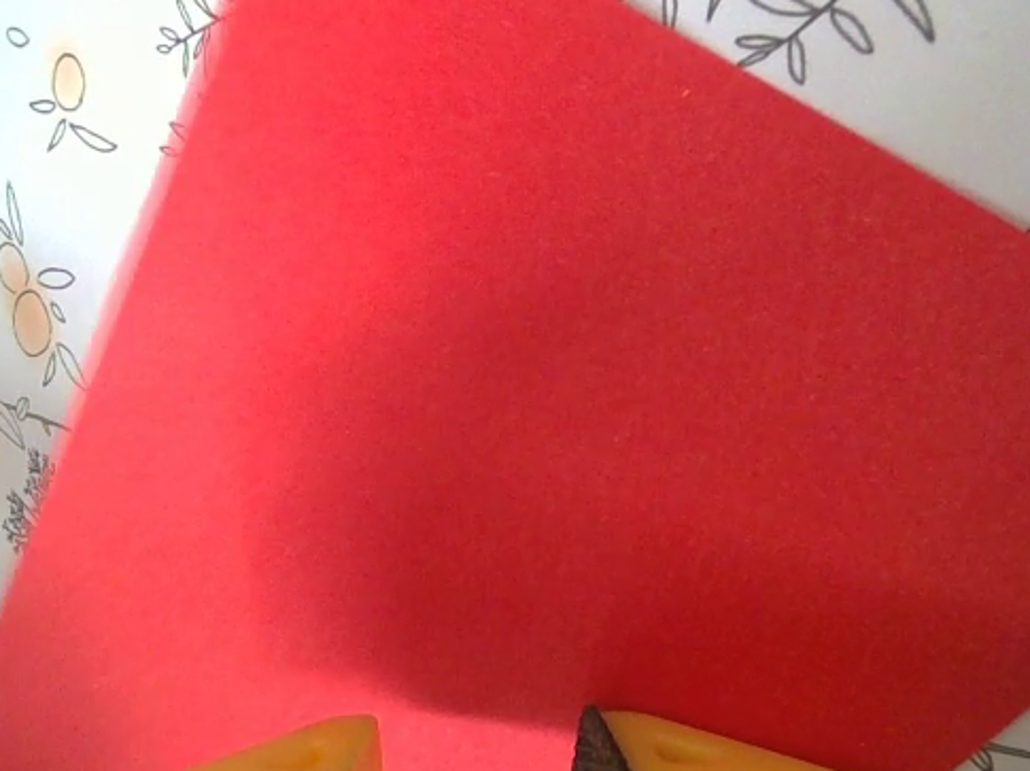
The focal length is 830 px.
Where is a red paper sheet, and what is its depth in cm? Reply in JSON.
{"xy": [546, 379], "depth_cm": 8.0}
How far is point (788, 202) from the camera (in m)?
0.07
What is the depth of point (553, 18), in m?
0.07
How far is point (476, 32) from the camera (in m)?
0.07
